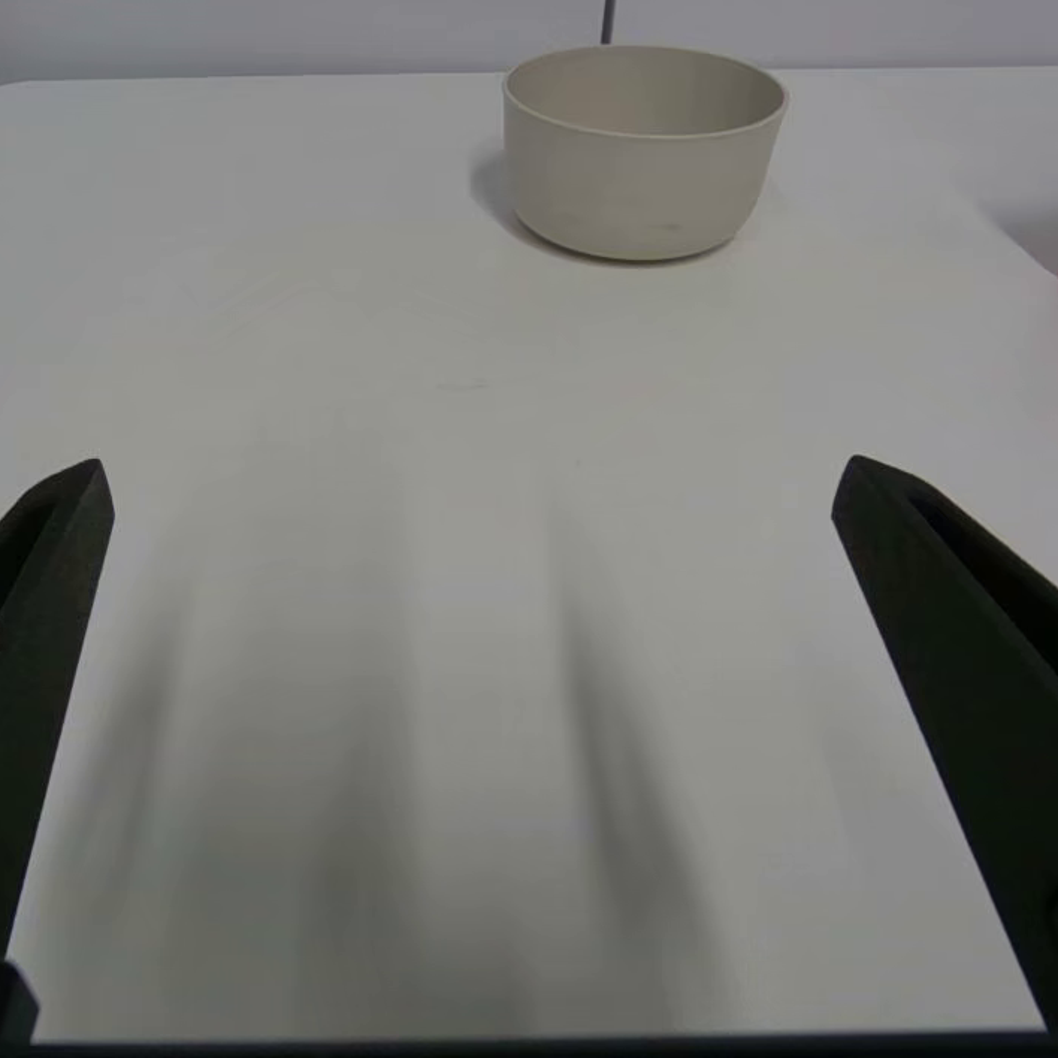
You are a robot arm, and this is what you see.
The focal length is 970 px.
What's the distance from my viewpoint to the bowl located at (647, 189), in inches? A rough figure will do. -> 15 inches.
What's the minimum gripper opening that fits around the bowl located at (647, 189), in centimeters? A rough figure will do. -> 10 centimeters.
